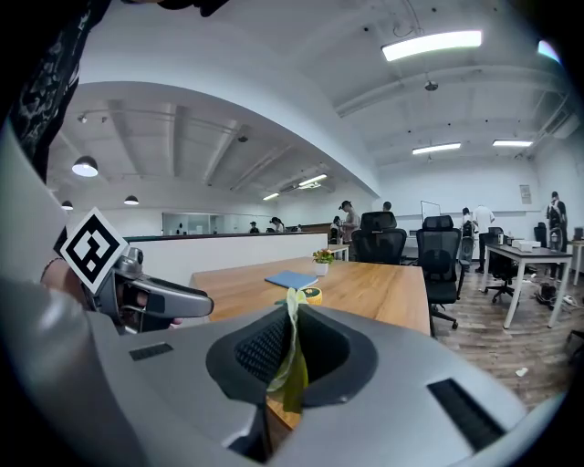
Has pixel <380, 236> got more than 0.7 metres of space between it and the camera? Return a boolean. True
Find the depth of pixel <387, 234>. 1.14 metres
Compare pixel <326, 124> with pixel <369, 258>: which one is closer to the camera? Pixel <369, 258>
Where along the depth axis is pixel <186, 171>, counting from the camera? 4.15 metres
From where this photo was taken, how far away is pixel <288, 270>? 0.85 metres
